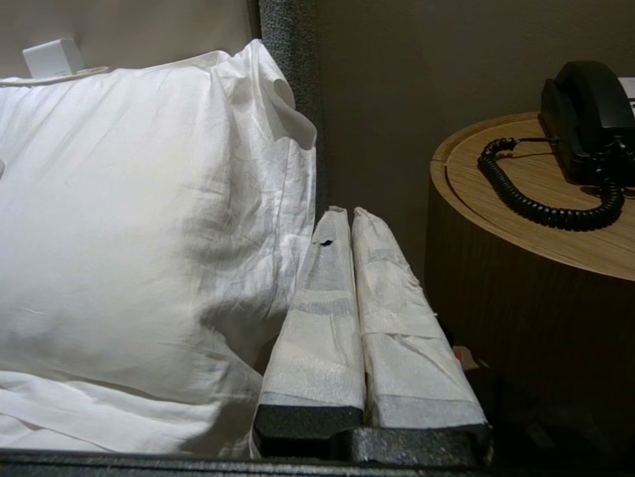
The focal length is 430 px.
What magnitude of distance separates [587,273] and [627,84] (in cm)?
35.8

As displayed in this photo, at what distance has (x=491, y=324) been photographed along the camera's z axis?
0.427 m

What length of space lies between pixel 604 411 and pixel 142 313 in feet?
1.352

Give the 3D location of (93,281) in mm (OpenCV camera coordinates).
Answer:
(-157, 30, 298)

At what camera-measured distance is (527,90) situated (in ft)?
2.336

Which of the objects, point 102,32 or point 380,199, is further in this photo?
point 380,199

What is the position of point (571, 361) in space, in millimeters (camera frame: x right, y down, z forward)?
(223, 108, 379)

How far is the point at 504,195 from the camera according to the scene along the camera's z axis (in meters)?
0.431

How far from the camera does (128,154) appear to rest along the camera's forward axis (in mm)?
385

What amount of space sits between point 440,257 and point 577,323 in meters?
0.152

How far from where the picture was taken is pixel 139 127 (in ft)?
1.355

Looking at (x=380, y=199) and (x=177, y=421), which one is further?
(x=380, y=199)

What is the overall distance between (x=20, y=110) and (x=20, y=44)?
0.172m

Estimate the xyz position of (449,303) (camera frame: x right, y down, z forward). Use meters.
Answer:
(0.146, 0.071, 0.477)

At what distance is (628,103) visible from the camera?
44.1 cm

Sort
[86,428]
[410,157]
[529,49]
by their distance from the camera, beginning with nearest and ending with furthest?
[86,428], [529,49], [410,157]

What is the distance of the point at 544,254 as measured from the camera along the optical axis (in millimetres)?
352

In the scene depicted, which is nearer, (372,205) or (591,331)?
(591,331)

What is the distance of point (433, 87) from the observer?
2.376 feet

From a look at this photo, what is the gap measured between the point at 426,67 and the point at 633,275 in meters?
0.496

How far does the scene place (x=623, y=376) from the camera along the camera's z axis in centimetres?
36.2

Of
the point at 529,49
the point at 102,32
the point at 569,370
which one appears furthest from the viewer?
the point at 529,49

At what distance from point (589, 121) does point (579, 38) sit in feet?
0.999
